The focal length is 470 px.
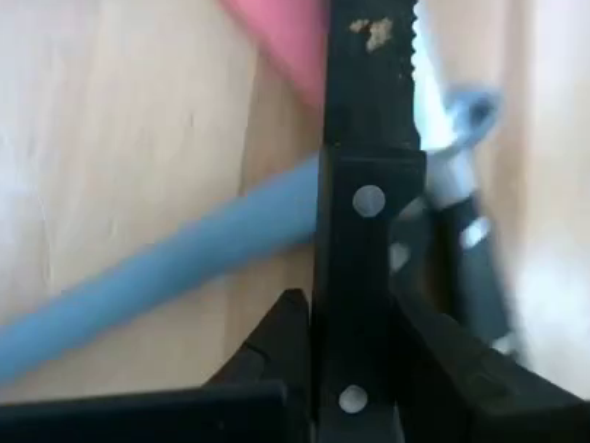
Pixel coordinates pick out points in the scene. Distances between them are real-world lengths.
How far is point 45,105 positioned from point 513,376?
0.123 m

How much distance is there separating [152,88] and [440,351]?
104 millimetres

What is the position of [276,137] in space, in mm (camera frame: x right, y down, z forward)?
(-5, -25, 143)

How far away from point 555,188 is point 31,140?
18.0 cm

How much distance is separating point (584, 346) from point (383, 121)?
0.496 ft

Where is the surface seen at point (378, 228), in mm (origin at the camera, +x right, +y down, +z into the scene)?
(15, 1, 83)

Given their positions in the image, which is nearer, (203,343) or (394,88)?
(394,88)

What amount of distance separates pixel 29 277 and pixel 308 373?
8.6 cm

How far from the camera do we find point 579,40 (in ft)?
0.630

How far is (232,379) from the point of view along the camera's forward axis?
2.55 inches

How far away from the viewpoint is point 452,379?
64 millimetres

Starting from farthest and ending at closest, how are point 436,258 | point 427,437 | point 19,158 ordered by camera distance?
1. point 436,258
2. point 19,158
3. point 427,437

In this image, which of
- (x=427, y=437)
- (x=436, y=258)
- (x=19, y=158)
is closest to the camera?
(x=427, y=437)

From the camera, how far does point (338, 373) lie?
0.275 ft

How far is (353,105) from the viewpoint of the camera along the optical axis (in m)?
0.089

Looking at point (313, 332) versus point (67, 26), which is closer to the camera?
point (313, 332)

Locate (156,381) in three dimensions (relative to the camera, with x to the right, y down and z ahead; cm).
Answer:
(-3.7, 4.3, 12.7)

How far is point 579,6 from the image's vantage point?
0.194 m

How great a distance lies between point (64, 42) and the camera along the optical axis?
12.7 cm

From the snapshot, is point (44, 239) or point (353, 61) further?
point (44, 239)

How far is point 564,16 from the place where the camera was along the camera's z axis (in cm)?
19.0

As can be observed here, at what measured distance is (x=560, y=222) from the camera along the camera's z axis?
0.180 m

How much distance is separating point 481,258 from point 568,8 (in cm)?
12.7
